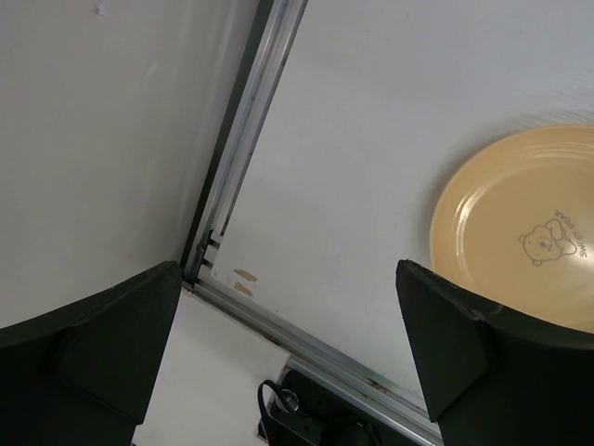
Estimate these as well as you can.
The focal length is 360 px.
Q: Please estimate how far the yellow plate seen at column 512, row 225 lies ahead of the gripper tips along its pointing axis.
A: 127 mm
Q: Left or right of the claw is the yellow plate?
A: right
